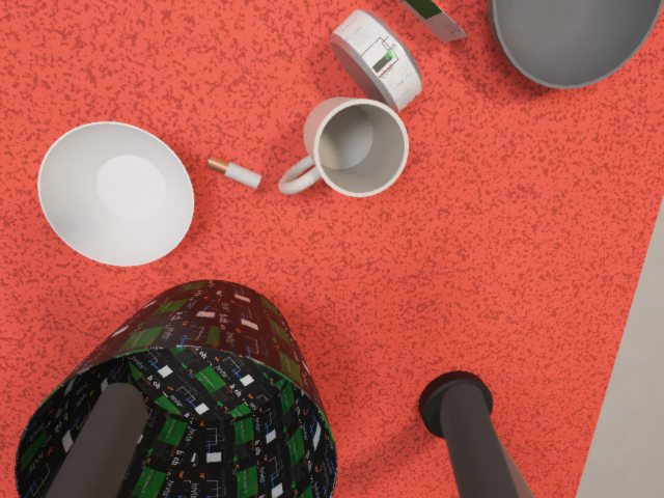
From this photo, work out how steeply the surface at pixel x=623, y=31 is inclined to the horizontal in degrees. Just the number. 66
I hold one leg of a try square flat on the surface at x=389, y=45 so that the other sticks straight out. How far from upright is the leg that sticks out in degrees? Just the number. 11
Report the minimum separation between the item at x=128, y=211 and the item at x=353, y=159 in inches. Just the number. 2.9
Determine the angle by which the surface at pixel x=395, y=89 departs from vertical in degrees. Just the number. 61
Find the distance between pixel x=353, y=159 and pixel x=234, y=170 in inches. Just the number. 4.5
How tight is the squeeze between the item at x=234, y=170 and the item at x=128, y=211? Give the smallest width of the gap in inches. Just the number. 1.1
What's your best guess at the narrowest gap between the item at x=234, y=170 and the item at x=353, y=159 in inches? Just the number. 1.2
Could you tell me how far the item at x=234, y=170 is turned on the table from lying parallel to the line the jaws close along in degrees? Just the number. 25
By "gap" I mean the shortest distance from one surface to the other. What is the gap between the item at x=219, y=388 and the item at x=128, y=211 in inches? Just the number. 1.4
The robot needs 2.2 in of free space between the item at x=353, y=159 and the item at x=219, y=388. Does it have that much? yes
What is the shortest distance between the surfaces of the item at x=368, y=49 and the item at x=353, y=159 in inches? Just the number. 0.3
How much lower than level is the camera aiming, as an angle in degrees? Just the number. 69
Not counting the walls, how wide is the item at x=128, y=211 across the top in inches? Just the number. 4.8
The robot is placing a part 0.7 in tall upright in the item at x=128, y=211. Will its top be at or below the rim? yes
